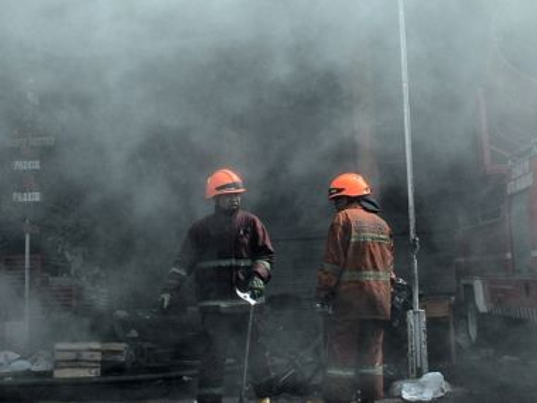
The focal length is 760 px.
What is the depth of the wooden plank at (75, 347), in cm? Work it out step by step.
Opposite edges: (53, 346), (102, 346)
Physical size ≈ 36.5 cm
Size in pixels = 102 - 53 = 49 px
Depth = focal length × physical size / size in pixels = 760 × 36.5 / 49 = 566.1 cm
